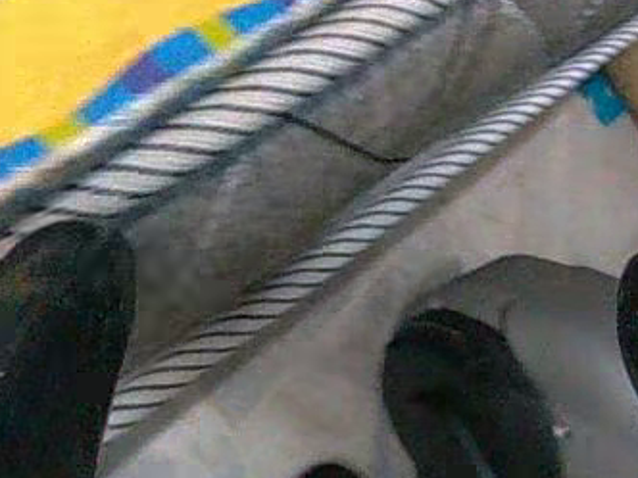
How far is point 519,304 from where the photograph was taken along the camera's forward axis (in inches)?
11.18

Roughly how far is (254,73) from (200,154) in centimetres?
1.6

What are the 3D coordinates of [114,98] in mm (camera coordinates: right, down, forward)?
(-28, -19, 107)

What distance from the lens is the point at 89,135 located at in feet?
0.34

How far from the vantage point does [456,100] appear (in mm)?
180

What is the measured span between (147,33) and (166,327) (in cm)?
5.6

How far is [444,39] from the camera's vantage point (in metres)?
0.16

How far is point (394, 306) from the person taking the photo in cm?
70.0

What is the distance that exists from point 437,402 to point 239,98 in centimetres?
20.5

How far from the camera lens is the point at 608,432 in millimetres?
245

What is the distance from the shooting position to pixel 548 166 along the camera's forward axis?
0.81m

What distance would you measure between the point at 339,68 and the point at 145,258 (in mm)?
46

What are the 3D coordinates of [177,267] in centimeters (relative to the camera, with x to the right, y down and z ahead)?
(-2.3, 0.5, 13.1)

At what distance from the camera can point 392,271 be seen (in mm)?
706

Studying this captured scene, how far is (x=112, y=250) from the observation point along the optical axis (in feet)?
0.30

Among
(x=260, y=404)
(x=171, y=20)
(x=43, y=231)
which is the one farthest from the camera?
(x=260, y=404)

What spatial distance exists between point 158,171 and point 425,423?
0.22 m

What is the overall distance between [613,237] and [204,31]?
0.78m

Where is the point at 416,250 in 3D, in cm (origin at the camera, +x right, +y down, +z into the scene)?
(9.1, 1.0, 72.2)

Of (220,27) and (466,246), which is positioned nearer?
(220,27)

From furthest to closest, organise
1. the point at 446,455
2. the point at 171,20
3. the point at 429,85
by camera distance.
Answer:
1. the point at 446,455
2. the point at 429,85
3. the point at 171,20

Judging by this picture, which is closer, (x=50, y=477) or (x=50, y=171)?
(x=50, y=477)
